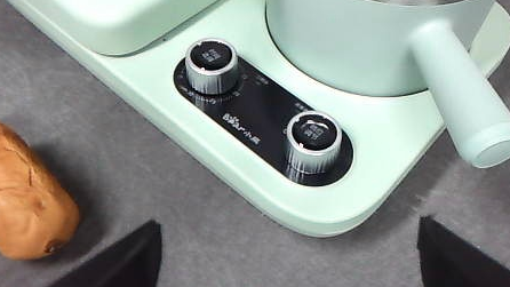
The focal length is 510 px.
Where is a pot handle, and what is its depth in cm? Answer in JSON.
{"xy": [484, 132], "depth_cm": 25.1}
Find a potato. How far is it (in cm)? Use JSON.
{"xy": [1, 182], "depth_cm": 29.6}
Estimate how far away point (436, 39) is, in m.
0.291
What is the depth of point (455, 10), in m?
0.291
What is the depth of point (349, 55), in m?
0.318
